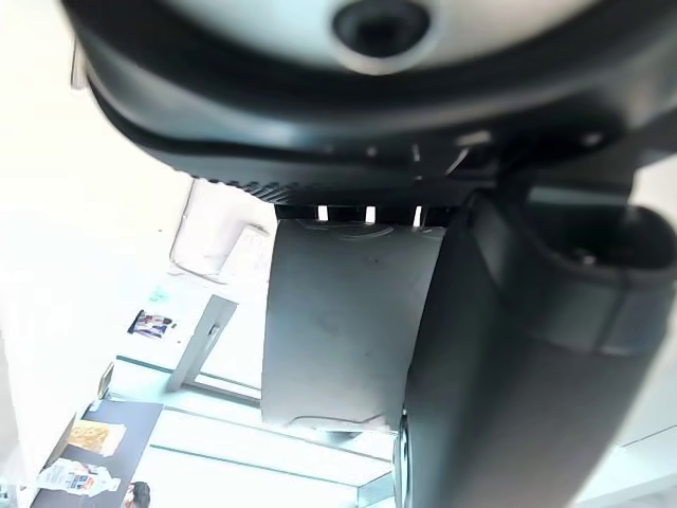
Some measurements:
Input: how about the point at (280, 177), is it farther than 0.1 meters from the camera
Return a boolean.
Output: false
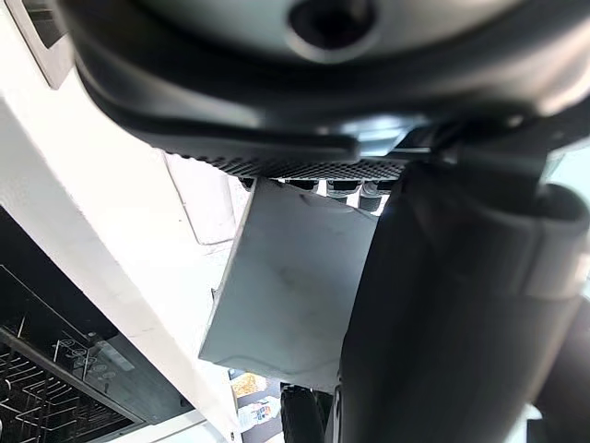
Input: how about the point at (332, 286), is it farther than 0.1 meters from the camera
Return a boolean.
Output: false
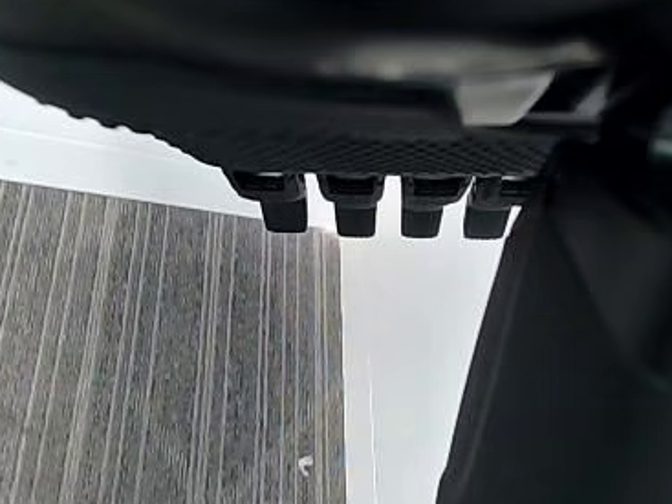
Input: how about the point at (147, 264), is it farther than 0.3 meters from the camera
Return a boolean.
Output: true
